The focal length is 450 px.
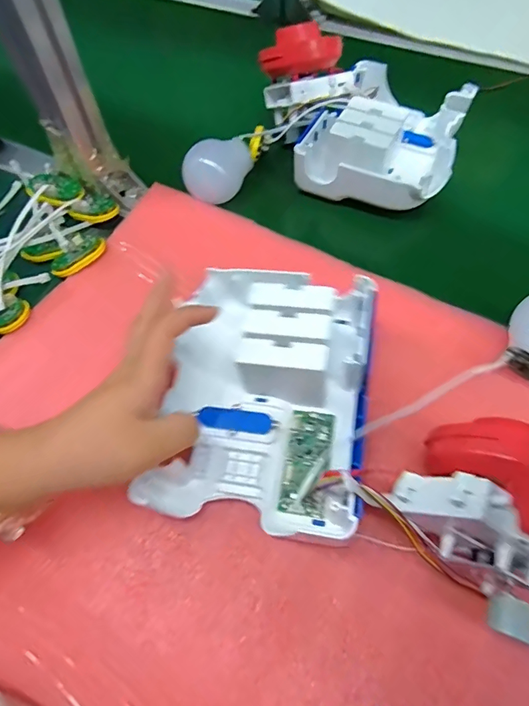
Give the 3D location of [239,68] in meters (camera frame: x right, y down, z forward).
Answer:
(-0.041, -0.466, 0.732)

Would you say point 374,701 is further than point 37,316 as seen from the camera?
No

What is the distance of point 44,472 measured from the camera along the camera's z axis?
235 millimetres

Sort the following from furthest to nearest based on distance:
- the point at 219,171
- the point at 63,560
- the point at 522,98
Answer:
the point at 522,98, the point at 219,171, the point at 63,560

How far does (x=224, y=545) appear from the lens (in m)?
0.292

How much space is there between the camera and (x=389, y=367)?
1.124ft

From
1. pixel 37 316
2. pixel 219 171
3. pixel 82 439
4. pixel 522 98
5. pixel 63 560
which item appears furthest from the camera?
pixel 522 98

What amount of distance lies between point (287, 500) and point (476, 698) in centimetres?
14.8

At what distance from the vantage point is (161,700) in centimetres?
25.2

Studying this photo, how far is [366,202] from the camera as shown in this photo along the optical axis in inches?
17.82

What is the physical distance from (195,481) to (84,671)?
4.84 inches

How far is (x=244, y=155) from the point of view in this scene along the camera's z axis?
0.451 meters

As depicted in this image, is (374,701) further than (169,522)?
No

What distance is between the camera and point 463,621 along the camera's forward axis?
0.275 meters

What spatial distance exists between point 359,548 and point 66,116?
0.431 m

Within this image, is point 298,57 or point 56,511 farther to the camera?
point 298,57

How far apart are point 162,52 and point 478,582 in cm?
87.5

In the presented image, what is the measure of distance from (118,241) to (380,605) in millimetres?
376

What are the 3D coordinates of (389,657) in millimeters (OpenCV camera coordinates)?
(73, 177, 260)

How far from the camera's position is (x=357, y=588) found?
0.910 ft

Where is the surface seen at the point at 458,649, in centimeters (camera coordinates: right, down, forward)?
(11.6, 17.7, 26.7)

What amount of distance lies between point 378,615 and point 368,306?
0.199 m

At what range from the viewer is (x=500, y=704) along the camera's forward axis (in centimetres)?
24.9
